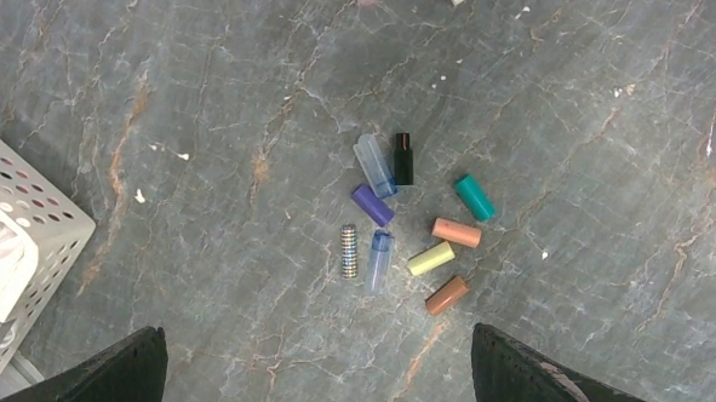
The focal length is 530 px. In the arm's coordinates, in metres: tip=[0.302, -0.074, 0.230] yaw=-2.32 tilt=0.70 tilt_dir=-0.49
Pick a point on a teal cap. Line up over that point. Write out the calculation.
Teal cap: at (470, 191)
Where the gripper would land: (387, 230)
Gap right in the picture ≈ 0.053 m
Gap up in the picture ≈ 0.026 m
Picture right, in the arm's axes = (cos(yaw), sin(yaw)) = (cos(-2.32), sin(-2.32)) = (-0.681, -0.732)
Picture up, in the arm's axes = (-sin(yaw), cos(yaw)) = (0.732, -0.681)
Move = gap right × picture right + gap up × picture up = 0.053 × (-0.681, -0.732) + 0.026 × (0.732, -0.681) = (-0.017, -0.057) m
New position = tip + move = (0.302, -0.074) + (-0.017, -0.057) = (0.285, -0.131) m
Distance to move = √((-0.017)² + (-0.057)²) = 0.059 m
Lined up already (within 0.02 m)? 0.059 ≥ 0.02, so no
